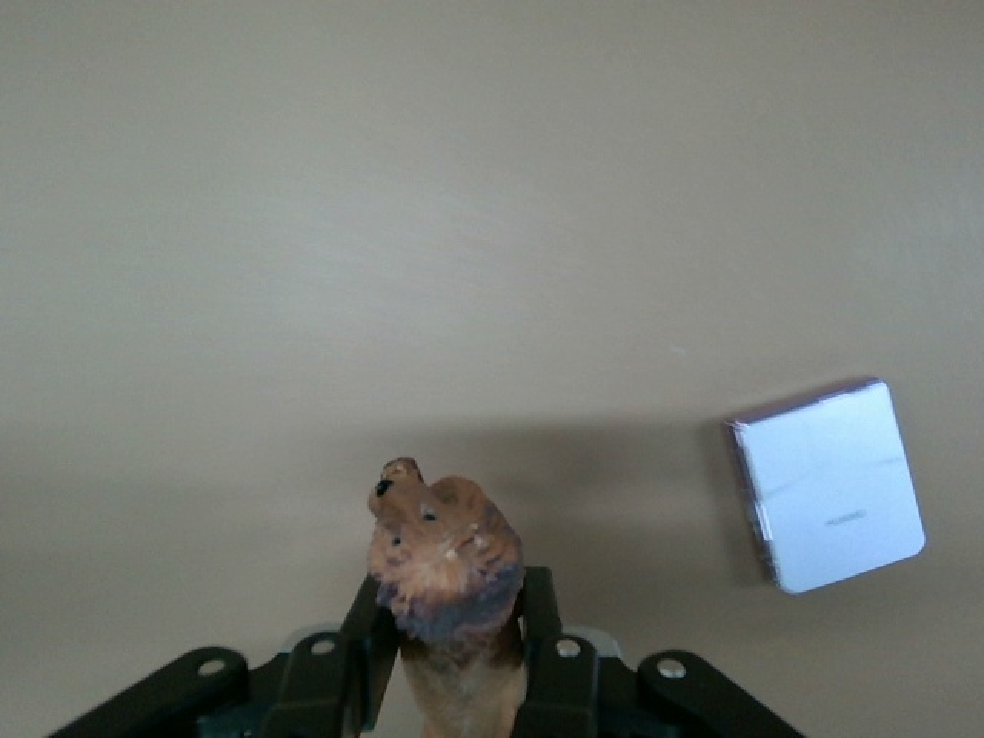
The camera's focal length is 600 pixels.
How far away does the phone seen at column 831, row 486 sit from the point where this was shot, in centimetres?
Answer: The phone seen at column 831, row 486 sits about 27.4 centimetres away.
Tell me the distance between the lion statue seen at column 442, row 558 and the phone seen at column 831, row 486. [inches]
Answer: Around 8.6 inches, point to point.
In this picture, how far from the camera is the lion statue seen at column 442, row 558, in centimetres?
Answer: Close to 13.4 centimetres.
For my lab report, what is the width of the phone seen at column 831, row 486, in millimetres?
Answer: It's about 75 millimetres across.
